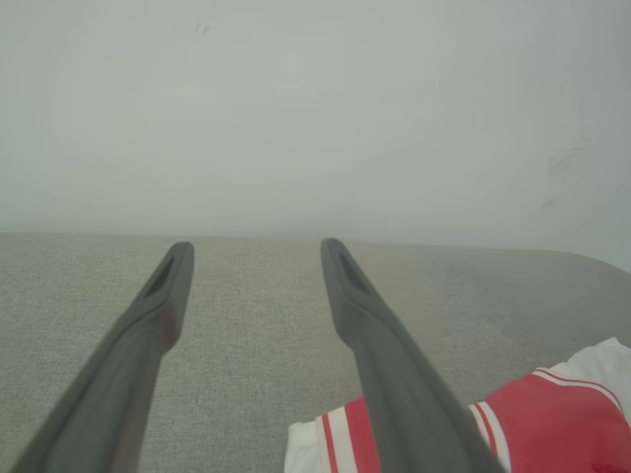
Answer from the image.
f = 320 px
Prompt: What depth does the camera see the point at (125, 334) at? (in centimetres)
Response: 6.5 cm

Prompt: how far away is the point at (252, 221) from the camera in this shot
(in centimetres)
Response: 61.6 cm

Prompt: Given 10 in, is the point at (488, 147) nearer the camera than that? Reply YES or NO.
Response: NO

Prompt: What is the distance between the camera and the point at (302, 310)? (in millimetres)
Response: 319 mm

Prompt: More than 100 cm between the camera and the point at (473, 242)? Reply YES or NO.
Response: NO

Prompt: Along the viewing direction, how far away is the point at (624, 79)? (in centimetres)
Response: 66.5 cm

